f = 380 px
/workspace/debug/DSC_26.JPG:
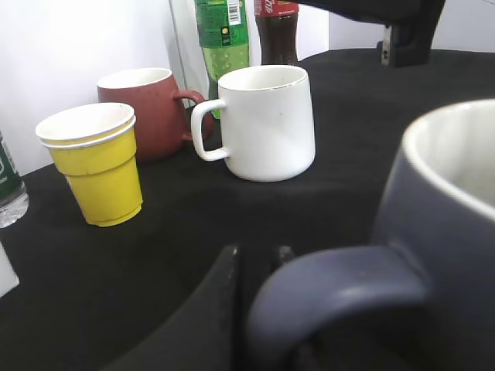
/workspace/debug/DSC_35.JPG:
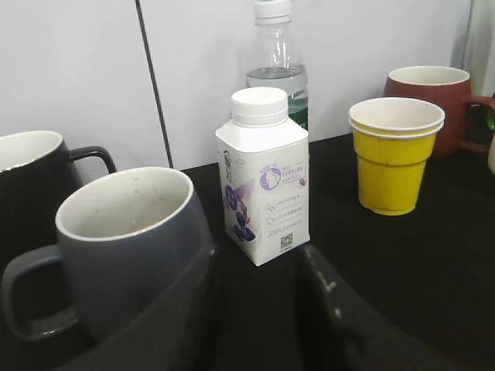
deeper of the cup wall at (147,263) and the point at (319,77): point at (319,77)
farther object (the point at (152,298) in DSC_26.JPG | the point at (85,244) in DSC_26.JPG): point at (85,244) in DSC_26.JPG
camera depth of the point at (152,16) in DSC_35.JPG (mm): 369
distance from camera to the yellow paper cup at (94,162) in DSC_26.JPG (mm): 276
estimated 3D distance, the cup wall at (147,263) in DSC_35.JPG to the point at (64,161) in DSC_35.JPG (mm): 152
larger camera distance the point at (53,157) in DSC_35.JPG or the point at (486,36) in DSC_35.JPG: point at (486,36) in DSC_35.JPG
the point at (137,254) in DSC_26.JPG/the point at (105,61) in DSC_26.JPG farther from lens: point at (105,61) in DSC_26.JPG
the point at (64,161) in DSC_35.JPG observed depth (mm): 304
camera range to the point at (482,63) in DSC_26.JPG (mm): 586
